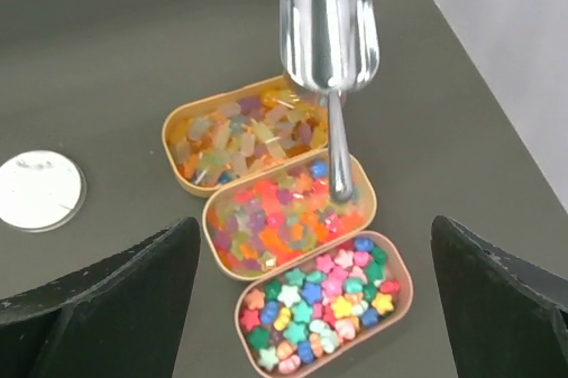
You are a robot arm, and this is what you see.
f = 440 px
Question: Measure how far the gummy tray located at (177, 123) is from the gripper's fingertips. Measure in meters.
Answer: Approximately 0.385 m.

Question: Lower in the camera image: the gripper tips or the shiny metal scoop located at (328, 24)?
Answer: The gripper tips.

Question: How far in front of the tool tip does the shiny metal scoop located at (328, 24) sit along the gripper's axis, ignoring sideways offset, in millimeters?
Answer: Approximately 152 mm.

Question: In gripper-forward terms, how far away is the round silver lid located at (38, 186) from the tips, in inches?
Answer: Approximately 7.5 in.

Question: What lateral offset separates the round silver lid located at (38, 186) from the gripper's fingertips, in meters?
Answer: Left by 0.289 m.

